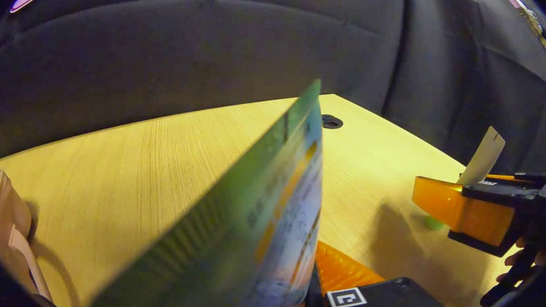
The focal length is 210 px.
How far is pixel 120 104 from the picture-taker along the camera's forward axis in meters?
0.258

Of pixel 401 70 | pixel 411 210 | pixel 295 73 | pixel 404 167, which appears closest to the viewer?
pixel 411 210

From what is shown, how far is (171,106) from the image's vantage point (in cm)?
30.7

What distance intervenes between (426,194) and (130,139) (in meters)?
0.380

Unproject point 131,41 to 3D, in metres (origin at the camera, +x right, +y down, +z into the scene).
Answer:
(-0.197, -0.172, 0.202)

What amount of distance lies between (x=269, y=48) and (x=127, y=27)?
23.5 centimetres

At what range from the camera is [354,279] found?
89mm

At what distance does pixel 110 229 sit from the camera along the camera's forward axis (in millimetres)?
141

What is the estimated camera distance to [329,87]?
45.0 centimetres

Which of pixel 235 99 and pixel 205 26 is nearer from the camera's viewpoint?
pixel 205 26

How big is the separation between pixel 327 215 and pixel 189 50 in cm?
30.4

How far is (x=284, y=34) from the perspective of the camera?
1.018ft

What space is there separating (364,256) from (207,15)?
0.376 meters

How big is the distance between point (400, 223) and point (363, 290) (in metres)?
0.148

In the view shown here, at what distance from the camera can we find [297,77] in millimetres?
391

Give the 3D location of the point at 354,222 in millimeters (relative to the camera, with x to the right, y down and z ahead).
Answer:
(79, 77, 186)

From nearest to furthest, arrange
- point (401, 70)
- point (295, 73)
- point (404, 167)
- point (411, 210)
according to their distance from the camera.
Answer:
point (411, 210) < point (404, 167) < point (295, 73) < point (401, 70)

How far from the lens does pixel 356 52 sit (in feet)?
1.368

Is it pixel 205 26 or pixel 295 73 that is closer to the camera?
pixel 205 26

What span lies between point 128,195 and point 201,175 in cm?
8.8

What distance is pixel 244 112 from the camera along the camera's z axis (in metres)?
0.363

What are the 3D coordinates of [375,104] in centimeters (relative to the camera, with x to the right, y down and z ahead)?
(31.9, -17.0, 57.9)

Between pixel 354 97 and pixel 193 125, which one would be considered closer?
pixel 193 125
